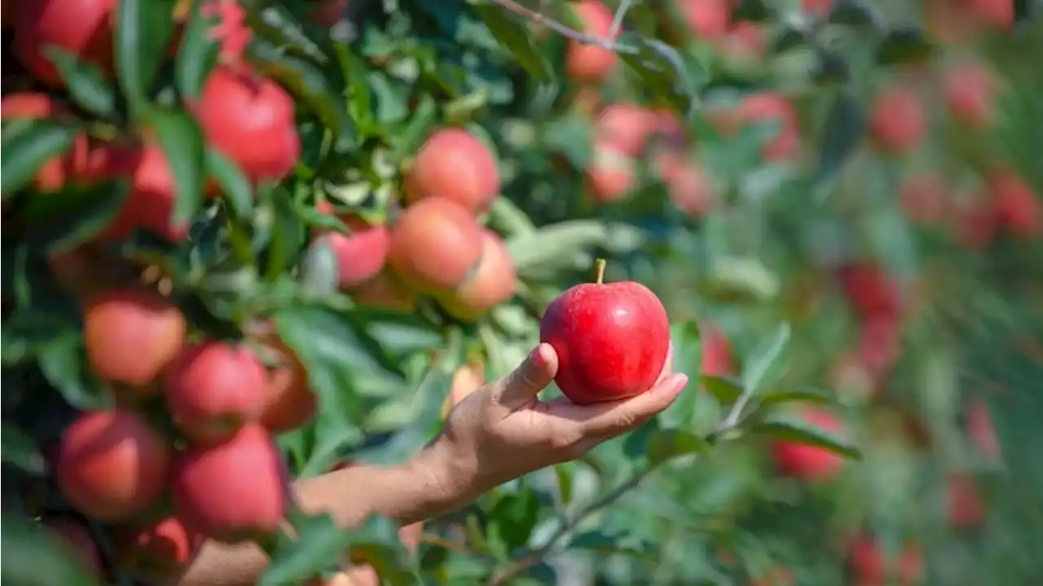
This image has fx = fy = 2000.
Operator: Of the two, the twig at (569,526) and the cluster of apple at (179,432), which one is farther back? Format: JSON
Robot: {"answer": "twig"}
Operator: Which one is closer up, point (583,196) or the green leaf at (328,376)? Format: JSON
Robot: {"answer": "green leaf at (328,376)"}
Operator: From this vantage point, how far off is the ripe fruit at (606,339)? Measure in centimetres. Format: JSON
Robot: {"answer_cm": 110.6}
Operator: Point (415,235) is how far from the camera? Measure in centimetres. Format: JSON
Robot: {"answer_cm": 126.8}
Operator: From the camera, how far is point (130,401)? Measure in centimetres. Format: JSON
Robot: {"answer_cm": 111.9}
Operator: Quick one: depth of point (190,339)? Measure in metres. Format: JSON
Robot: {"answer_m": 1.131}
